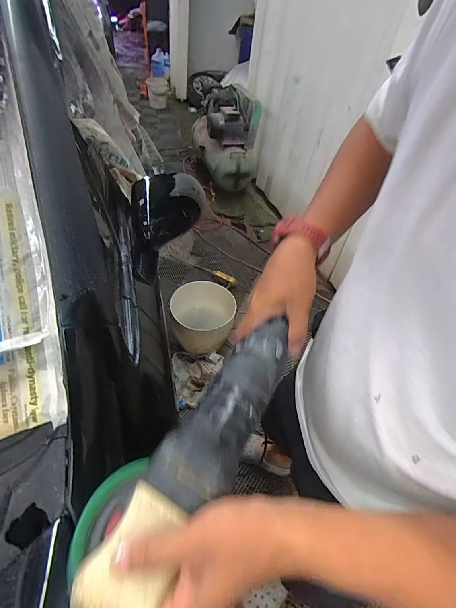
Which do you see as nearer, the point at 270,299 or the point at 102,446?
the point at 270,299

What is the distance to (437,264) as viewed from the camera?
0.227 m

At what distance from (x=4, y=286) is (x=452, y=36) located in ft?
1.619

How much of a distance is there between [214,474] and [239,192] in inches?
105.56

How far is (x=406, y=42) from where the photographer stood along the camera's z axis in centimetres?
137.2

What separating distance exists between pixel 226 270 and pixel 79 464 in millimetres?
1607

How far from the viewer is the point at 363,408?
0.333 metres

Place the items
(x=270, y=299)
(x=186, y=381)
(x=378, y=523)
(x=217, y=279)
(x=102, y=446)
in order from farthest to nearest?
1. (x=217, y=279)
2. (x=186, y=381)
3. (x=102, y=446)
4. (x=270, y=299)
5. (x=378, y=523)

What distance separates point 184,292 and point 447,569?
139.3 cm

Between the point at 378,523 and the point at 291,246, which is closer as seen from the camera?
the point at 378,523

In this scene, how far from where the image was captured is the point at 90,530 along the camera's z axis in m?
0.329

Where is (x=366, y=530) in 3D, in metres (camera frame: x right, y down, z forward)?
(0.115, 0.188, 0.260)

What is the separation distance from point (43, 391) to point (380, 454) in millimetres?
386

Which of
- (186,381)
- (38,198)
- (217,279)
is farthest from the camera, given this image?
(217,279)

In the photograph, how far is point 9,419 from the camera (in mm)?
351

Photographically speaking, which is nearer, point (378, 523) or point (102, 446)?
point (378, 523)

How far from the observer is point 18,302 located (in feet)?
1.274

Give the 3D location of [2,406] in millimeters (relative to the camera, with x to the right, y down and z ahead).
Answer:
(-254, 116, 352)

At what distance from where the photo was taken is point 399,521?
0.277m

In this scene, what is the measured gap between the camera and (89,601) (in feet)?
0.736

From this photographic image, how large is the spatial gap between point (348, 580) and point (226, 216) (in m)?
2.622

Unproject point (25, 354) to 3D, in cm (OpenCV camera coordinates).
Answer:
(-24.0, 6.0, 37.2)

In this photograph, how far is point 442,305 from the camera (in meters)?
0.230
